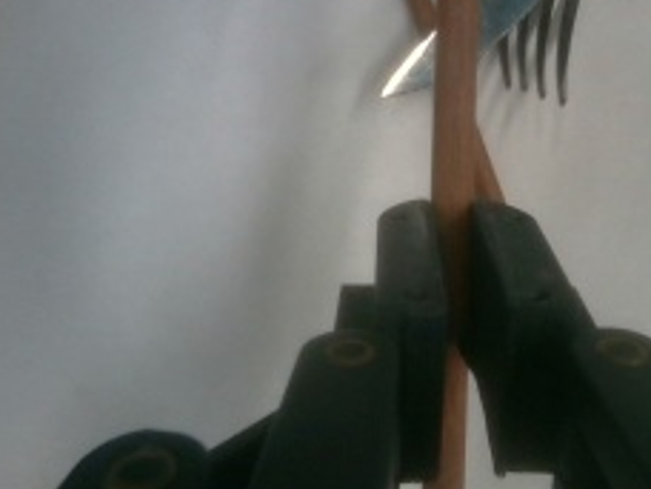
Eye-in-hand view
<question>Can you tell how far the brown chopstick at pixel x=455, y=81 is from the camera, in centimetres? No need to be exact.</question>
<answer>8 cm</answer>
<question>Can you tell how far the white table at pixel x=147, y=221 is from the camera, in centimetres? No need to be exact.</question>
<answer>15 cm</answer>
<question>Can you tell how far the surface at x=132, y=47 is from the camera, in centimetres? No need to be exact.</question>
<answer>15 cm</answer>
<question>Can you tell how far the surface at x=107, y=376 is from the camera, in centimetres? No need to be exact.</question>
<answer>16 cm</answer>
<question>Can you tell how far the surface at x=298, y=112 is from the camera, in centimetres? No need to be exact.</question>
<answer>16 cm</answer>
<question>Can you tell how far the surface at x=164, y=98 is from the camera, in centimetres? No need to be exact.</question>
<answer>15 cm</answer>
